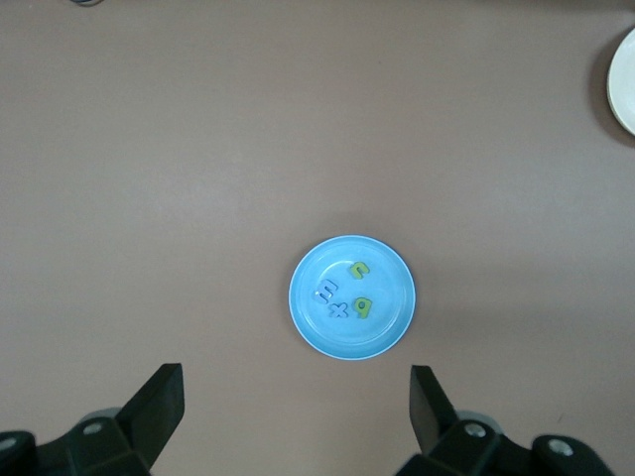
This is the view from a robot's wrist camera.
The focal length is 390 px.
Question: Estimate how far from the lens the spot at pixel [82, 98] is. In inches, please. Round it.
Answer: About 25 in from the camera.

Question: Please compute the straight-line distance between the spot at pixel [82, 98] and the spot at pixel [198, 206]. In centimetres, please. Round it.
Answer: About 27 cm, straight-line.

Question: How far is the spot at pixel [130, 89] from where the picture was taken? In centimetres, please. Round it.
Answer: About 63 cm.

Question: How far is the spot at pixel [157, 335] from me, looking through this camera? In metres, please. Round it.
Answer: Depth: 0.65 m.

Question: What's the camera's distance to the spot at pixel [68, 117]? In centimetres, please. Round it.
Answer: Close to 64 cm.

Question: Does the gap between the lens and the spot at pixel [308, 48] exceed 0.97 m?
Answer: No.

